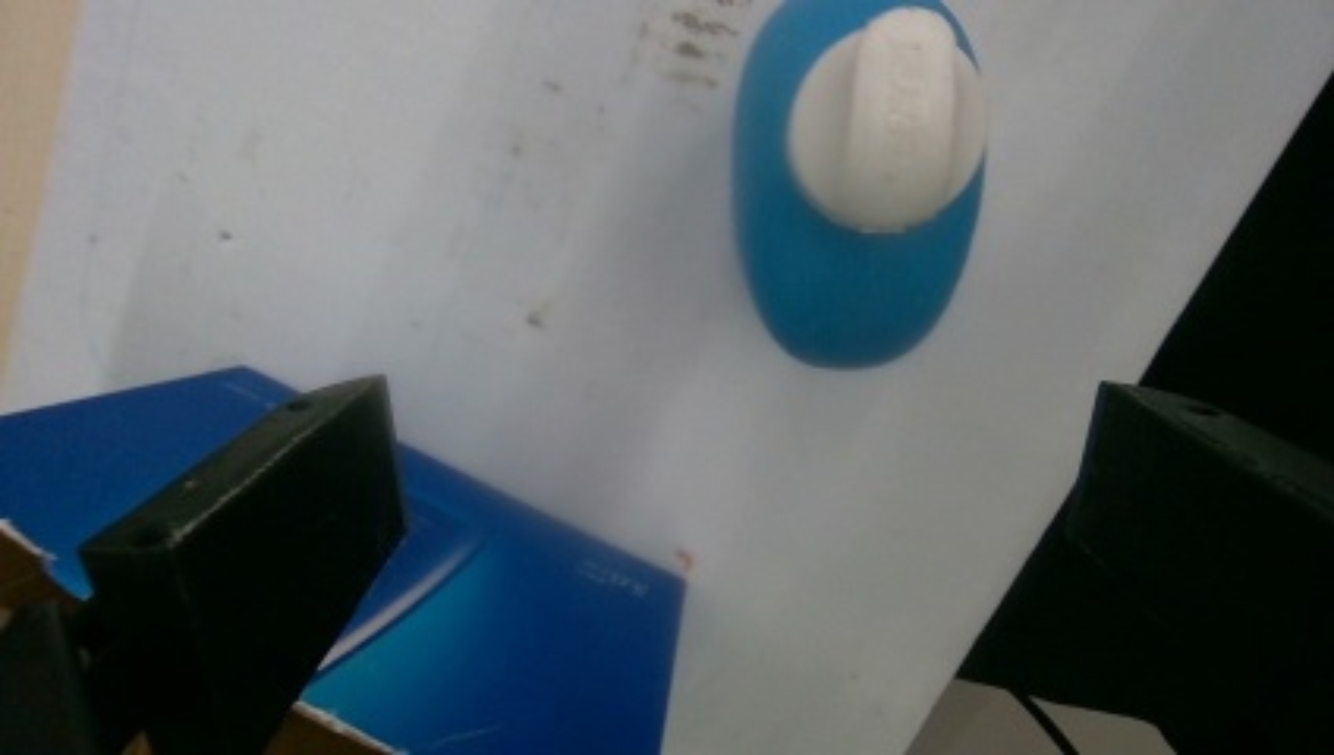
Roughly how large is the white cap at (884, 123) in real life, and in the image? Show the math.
Actual span ≈ 3.3 cm
Edges: (836, 42), (938, 212)
Span in the image = √((938 - 836)² + (212 - 42)²) = 198 px
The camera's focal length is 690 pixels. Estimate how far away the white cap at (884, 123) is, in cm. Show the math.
Depth = focal length · actual span / span in the image = 690 · 3.3 / 198 = 11.5 cm
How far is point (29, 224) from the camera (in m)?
0.334
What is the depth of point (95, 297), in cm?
33.8
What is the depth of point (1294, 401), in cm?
29.6
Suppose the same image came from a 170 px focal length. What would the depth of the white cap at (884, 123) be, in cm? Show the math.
Depth = focal length · actual span / span in the image = 170 · 3.3 / 198 = 2.8 cm
